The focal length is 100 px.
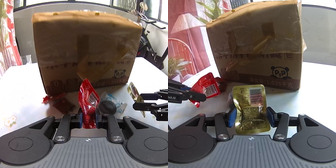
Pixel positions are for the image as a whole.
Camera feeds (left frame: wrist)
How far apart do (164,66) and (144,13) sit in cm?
128.0

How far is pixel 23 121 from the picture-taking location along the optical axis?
20.5 centimetres

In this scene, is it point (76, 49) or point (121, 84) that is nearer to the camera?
point (76, 49)

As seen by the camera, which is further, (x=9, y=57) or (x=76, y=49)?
(x=9, y=57)

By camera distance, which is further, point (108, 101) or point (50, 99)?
point (50, 99)

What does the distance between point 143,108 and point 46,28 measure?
0.27 meters

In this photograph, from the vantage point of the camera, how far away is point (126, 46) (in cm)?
24.3

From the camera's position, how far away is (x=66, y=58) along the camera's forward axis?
22.8 centimetres

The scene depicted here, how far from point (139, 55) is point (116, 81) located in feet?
5.01

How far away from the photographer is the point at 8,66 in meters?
0.50

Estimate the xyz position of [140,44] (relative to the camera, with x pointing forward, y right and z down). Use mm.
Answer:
(1369, 960, -687)

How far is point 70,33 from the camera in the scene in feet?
0.62

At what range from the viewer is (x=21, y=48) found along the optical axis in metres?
1.16

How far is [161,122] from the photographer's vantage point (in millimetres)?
199

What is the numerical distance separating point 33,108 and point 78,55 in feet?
0.62

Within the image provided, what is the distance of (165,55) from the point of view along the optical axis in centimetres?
99.9

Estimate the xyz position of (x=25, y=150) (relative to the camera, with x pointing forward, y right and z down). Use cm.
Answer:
(4.2, -3.7, 4.0)

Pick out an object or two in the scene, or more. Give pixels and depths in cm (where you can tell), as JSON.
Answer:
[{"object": "black exercise bike", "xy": [165, 53], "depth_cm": 97.7}, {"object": "dark red flat snack packet", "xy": [61, 103], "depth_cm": 26.3}, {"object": "barcode", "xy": [93, 99]}]
